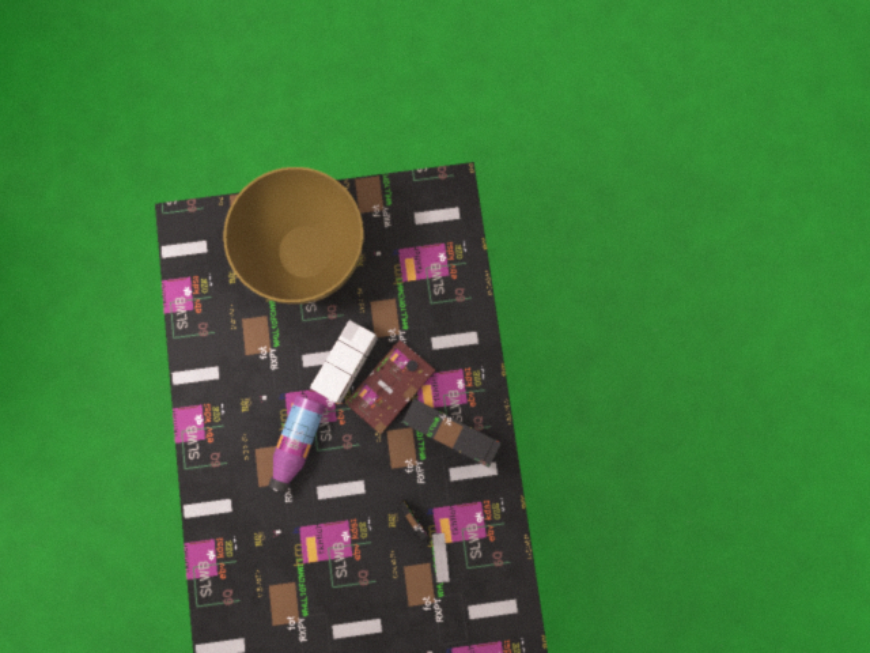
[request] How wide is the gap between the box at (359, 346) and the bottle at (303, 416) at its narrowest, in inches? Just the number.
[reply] 0.5
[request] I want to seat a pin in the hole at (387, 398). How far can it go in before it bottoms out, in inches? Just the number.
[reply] 0.3
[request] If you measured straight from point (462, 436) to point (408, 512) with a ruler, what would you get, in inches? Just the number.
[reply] 5.4
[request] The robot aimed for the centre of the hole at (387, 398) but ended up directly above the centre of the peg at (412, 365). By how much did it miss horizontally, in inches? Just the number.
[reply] 2.4
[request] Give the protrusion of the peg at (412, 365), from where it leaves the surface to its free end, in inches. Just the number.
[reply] 0.3
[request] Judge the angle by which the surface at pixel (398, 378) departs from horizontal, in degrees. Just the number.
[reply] 1
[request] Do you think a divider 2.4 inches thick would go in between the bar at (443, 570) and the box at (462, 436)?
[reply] Yep.
